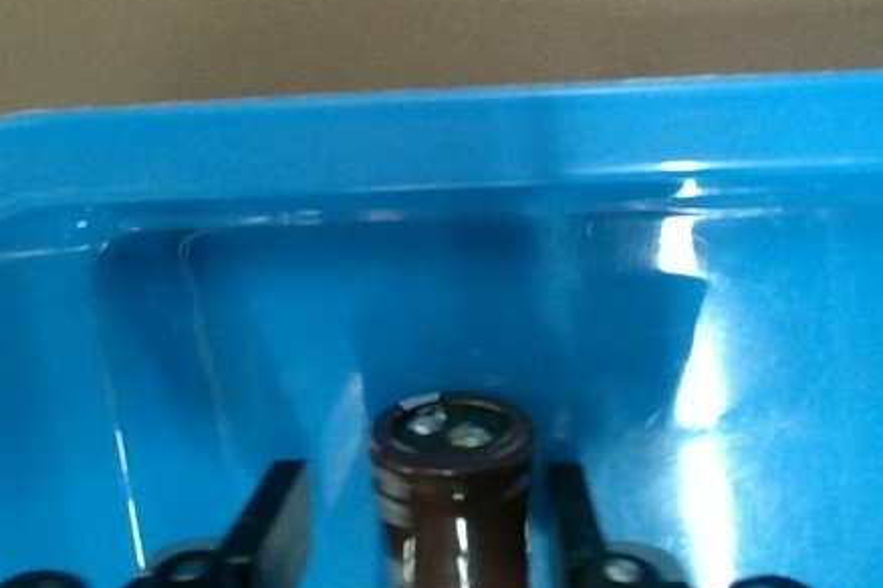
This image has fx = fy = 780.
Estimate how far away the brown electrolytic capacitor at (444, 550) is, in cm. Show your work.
Real size ≈ 2.4 cm
Opposite edges: (386, 550), (525, 550)
Size in pixels = 525 − 386 = 139 px
Distance from the camera = focal length × real size / size in pixels = 780 × 2.4 / 139 = 13.5 cm
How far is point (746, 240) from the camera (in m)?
0.142
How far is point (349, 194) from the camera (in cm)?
11.3
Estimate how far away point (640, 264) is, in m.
0.144
